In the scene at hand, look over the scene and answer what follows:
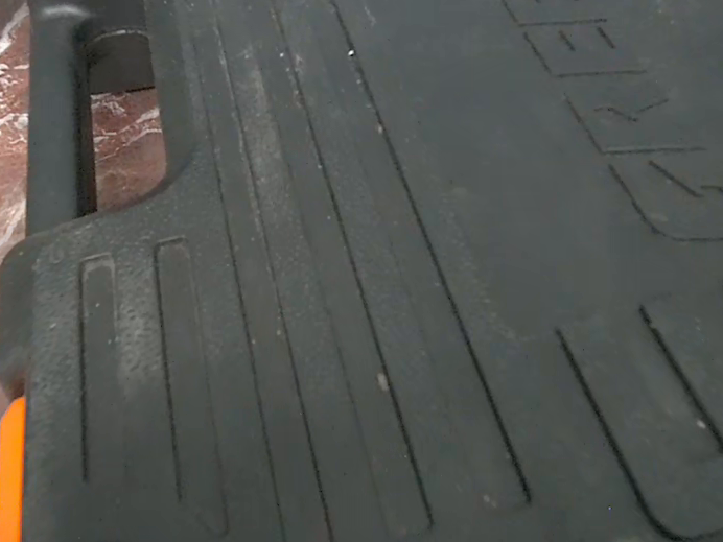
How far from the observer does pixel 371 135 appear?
17.5cm

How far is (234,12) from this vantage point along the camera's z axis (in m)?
0.20

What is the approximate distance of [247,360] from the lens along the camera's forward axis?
0.14m

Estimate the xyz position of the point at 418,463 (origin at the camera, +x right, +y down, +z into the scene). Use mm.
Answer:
(9, 31, 134)

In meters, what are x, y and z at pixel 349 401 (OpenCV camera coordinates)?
(-0.004, 0.023, 0.140)

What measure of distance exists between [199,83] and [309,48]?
0.03 meters

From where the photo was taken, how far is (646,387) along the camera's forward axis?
0.14 m

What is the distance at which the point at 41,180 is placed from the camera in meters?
0.20

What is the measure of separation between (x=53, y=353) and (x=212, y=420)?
37mm

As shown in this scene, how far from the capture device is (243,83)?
183mm

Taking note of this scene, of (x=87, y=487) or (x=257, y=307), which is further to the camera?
(x=257, y=307)

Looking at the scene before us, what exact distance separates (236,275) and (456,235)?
4.9cm

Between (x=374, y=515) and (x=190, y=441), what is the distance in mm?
36

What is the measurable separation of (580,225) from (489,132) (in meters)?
0.03

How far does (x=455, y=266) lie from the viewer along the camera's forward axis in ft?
0.51

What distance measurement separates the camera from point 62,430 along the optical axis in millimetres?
134

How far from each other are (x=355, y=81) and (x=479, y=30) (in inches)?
1.48

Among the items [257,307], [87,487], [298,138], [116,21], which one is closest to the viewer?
[87,487]

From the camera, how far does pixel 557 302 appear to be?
152mm

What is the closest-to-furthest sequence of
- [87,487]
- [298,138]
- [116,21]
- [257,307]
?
[87,487]
[257,307]
[298,138]
[116,21]

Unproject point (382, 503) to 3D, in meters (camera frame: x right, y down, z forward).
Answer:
(0.002, 0.037, 0.132)

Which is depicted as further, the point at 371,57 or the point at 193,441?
the point at 371,57

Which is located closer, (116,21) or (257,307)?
(257,307)
